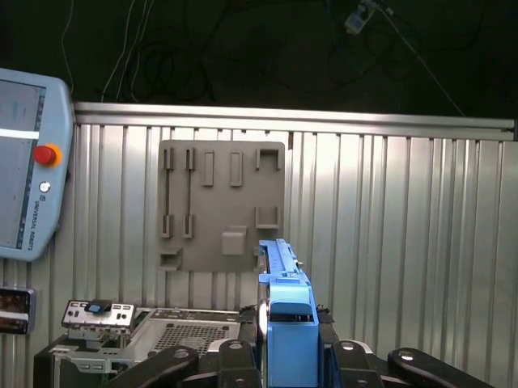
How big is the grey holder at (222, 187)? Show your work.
Actual size ≈ 21.5 cm
Opposite edges: (219, 270), (222, 141)
Size in pixels = √((222 - 219)² + (270 - 141)²) = 129 px
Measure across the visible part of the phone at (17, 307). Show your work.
Actual size ≈ 8.0 cm
Opposite edges: (17, 287), (17, 334)
Size in pixels = 334 - 287 = 47 px
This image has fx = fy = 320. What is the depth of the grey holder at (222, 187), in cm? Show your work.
Distance from the camera = focal length × actual size / size in pixels = 320 × 21.5 / 129 = 53.3 cm
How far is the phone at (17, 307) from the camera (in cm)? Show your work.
Distance from the camera = focal length × actual size / size in pixels = 320 × 8.0 / 47 = 54.5 cm
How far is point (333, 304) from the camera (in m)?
0.546
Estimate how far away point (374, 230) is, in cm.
54.3
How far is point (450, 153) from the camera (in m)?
0.541
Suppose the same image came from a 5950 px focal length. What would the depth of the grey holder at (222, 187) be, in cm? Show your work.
Distance from the camera = focal length × actual size / size in pixels = 5950 × 21.5 / 129 = 991.7 cm
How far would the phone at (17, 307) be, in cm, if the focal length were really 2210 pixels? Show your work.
Distance from the camera = focal length × actual size / size in pixels = 2210 × 8.0 / 47 = 376.2 cm
